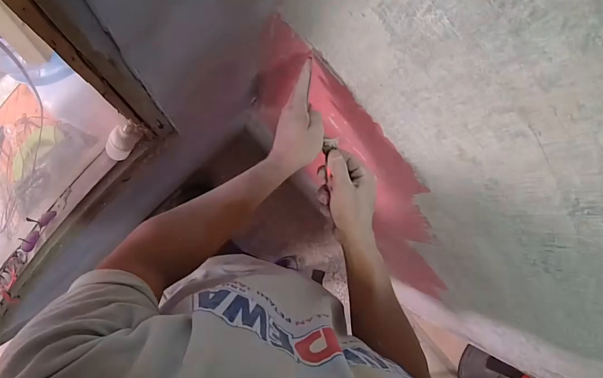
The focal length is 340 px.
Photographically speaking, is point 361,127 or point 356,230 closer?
point 356,230

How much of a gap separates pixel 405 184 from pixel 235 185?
13.00 inches

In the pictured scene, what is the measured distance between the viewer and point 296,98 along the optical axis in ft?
1.573

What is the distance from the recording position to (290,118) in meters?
0.475

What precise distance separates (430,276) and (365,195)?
52.0 centimetres

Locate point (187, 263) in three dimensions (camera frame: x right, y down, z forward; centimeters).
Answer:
(-14.3, 9.2, 40.7)

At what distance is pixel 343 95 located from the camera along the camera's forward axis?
1.842ft

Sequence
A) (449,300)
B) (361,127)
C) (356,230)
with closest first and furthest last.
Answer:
(356,230) < (361,127) < (449,300)

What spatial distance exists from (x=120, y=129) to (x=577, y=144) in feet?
2.350

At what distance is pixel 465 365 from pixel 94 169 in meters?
1.776

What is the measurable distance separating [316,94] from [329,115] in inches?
1.94

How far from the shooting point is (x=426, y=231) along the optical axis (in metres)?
0.676

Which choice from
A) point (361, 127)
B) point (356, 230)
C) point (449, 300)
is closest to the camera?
point (356, 230)

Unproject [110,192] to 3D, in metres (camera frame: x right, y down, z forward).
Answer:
(-0.441, 0.008, 0.705)

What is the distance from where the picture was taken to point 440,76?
1.144 feet

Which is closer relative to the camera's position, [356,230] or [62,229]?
[356,230]

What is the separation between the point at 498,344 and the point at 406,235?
1.402 feet

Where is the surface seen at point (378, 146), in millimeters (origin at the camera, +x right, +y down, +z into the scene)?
(136, -74, 593)

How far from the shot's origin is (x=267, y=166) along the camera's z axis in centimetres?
46.4

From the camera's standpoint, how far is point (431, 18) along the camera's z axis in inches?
11.61

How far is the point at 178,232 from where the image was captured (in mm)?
379

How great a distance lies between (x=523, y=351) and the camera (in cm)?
64.3
